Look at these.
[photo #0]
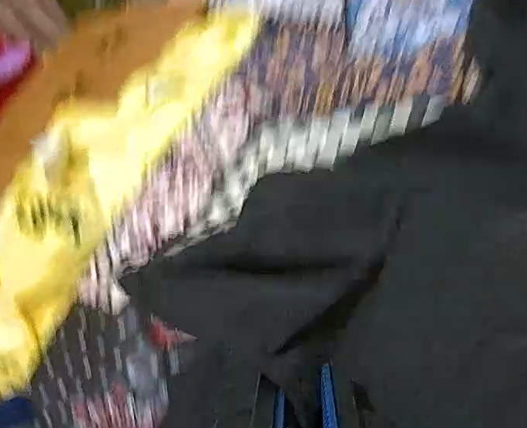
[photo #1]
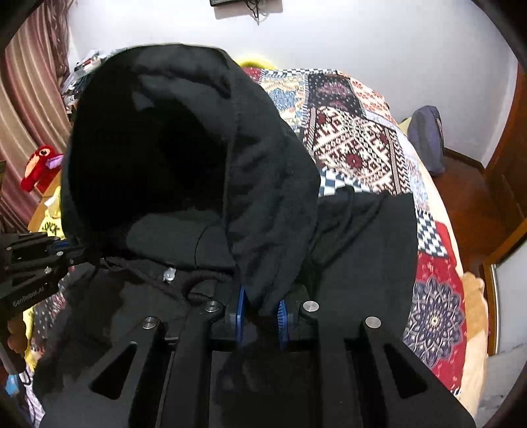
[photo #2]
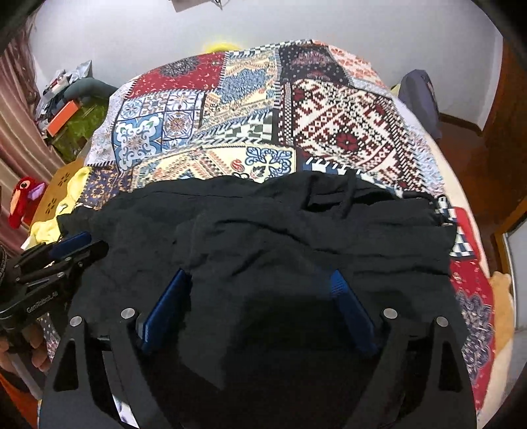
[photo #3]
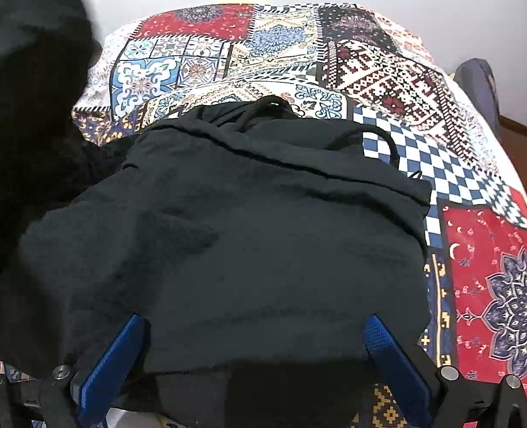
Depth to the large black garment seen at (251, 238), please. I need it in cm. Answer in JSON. {"value_cm": 12.8}
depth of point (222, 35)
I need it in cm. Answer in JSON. {"value_cm": 45.1}
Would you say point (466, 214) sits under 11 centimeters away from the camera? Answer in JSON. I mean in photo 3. {"value": false}
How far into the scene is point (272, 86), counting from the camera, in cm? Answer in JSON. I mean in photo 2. {"value_cm": 31.9}
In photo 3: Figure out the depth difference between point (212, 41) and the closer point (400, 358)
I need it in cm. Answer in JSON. {"value_cm": 36.8}
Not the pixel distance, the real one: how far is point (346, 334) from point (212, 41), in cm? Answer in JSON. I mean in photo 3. {"value_cm": 53.7}
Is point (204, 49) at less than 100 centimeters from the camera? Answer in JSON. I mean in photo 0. {"value": true}
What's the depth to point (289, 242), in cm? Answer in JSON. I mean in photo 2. {"value_cm": 12.9}
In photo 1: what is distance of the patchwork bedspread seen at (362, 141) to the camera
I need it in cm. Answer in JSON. {"value_cm": 34.9}
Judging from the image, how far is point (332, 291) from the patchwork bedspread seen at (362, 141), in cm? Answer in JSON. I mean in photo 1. {"value_cm": 32.1}
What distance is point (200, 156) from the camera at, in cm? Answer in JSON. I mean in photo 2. {"value_cm": 22.5}
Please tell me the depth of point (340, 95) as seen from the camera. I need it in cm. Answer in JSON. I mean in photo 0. {"value_cm": 39.2}
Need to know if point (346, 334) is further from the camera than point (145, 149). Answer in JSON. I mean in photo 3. {"value": false}
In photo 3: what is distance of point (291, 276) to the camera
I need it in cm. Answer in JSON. {"value_cm": 11.6}
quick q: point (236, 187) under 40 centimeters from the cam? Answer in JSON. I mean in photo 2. {"value": true}
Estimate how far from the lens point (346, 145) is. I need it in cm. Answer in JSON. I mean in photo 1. {"value_cm": 34.9}
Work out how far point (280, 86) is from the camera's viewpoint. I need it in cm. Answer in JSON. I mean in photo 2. {"value_cm": 30.5}
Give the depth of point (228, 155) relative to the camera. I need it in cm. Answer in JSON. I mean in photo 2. {"value_cm": 21.9}
